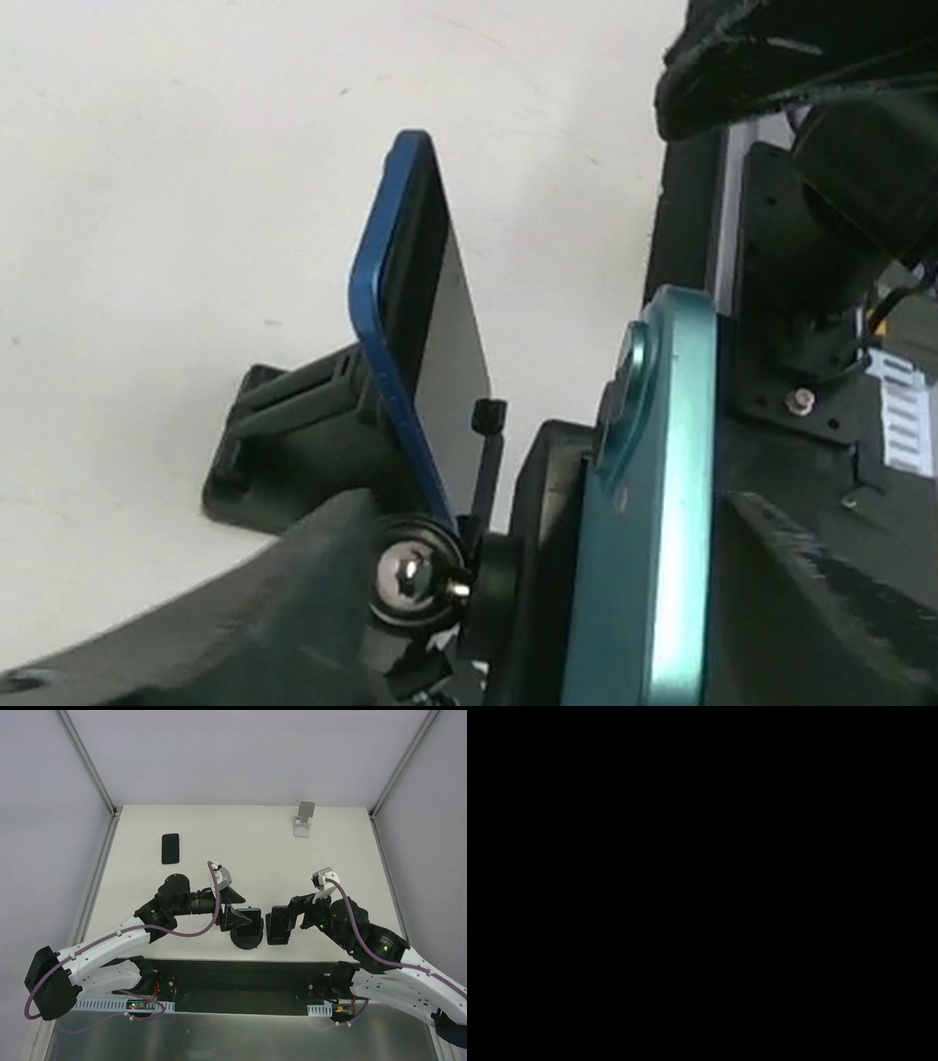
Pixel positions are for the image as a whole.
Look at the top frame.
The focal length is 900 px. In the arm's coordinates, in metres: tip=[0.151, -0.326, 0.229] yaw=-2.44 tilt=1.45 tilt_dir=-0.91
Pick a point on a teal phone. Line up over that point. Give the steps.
Teal phone: pixel (625, 533)
Spot straight below the gripper: (498, 584)
Gap right in the image ≈ 0.005 m
Gap up in the image ≈ -0.012 m, after correcting for the viewing angle (in raw pixels, the point is above the landing spot)
Image right, in the arm's axes = (cos(yaw), sin(yaw)) = (cos(-2.44), sin(-2.44)) = (-0.764, -0.645)
Image up, in the arm's axes = (-sin(yaw), cos(yaw)) = (0.645, -0.764)
Move = gap right × image right + gap up × image up = 0.005 × (-0.764, -0.645) + (-0.012) × (0.645, -0.764) = (-0.012, 0.006) m
New position = tip + move = (0.151, -0.326) + (-0.012, 0.006) = (0.139, -0.320) m
Distance to move = √((-0.012)² + 0.006²) = 0.013 m
Lined up to begin with (within 0.02 m)? 0.013 < 0.02, so yes
